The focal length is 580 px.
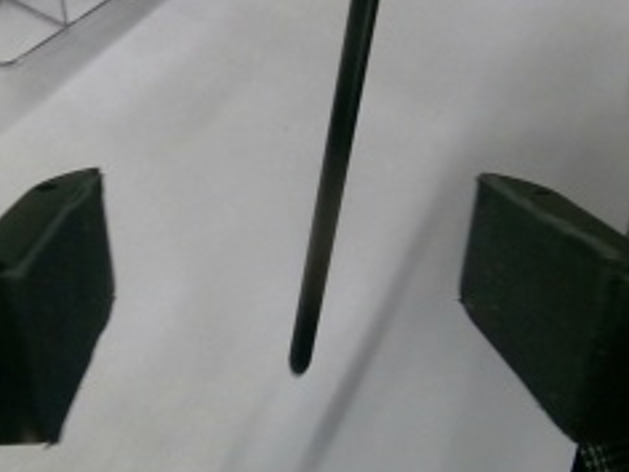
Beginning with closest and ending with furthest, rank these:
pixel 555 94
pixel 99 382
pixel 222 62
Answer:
pixel 99 382 → pixel 222 62 → pixel 555 94

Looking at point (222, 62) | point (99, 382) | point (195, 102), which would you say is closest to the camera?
point (99, 382)

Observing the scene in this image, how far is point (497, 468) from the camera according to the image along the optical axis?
0.625 ft

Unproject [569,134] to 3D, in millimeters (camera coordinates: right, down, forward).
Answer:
(125, -50, 303)

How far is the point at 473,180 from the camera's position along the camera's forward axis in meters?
0.272

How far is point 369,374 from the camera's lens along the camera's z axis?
20.2 centimetres

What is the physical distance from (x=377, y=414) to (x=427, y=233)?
0.085 meters

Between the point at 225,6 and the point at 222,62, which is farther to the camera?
the point at 225,6

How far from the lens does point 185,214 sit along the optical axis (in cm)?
22.9

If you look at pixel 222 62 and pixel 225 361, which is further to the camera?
pixel 222 62

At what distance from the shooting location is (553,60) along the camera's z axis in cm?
34.2

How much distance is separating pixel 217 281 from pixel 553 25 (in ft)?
0.893

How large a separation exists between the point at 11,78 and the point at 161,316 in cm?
14.6

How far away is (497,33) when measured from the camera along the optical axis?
13.79 inches

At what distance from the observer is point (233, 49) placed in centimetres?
30.1

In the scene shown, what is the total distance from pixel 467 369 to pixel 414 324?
24 mm

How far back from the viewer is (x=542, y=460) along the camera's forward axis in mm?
195

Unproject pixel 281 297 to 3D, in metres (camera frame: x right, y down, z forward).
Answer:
(-0.013, 0.023, 0.215)

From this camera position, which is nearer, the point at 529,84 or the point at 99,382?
the point at 99,382

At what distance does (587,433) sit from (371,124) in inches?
8.48

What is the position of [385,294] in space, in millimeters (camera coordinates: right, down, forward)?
(26, 23, 224)

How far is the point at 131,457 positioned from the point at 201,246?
84 mm

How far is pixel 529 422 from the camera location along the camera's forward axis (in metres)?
0.202
